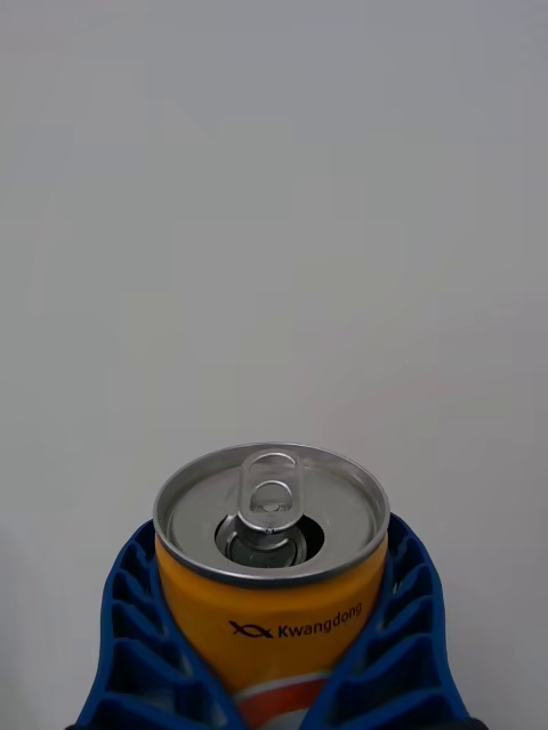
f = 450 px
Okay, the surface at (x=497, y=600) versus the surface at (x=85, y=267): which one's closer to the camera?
The surface at (x=497, y=600).
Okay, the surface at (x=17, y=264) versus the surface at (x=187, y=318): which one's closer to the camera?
The surface at (x=187, y=318).
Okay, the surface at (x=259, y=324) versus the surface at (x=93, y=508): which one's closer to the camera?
The surface at (x=259, y=324).
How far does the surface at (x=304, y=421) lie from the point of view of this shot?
22.6 cm.
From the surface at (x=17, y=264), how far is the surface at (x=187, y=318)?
18.8 cm.
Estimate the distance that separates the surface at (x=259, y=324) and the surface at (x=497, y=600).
16.5 cm.
